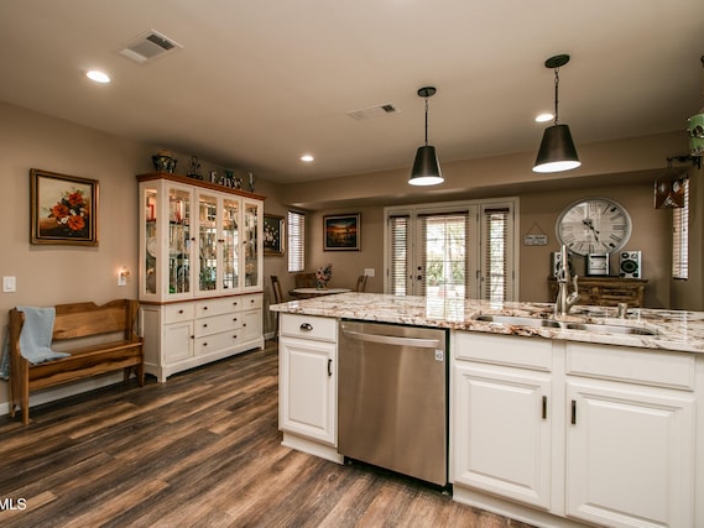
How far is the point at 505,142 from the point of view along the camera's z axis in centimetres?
402

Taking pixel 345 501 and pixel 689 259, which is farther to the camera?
pixel 689 259

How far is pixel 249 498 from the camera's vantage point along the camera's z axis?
1912 mm

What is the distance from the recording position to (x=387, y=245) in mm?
5978

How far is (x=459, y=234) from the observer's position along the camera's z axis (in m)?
5.50

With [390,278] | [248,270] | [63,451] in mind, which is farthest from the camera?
[390,278]

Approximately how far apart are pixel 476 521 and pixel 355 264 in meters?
4.63

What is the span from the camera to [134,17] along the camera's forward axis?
1884 millimetres

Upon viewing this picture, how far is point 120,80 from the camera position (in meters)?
2.53

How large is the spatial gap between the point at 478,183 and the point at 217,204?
3173mm

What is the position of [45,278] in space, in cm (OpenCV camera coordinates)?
(-270, 13, 311)

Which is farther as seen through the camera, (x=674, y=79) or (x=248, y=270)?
(x=248, y=270)

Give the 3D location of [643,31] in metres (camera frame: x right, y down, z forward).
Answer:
(1.60, -1.28, 2.12)

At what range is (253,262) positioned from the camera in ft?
16.5

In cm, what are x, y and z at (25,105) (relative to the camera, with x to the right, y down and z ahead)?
(-269, -130, 290)

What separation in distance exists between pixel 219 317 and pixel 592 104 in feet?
13.9

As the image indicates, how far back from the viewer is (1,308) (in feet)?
9.31

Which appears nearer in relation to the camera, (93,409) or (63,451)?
(63,451)

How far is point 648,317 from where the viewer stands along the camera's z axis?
2.17 metres

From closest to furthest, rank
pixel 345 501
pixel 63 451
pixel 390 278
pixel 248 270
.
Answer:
pixel 345 501 → pixel 63 451 → pixel 248 270 → pixel 390 278

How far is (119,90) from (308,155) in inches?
83.9

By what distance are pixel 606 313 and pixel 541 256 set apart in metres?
2.83

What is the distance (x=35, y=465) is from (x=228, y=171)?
3.53 meters
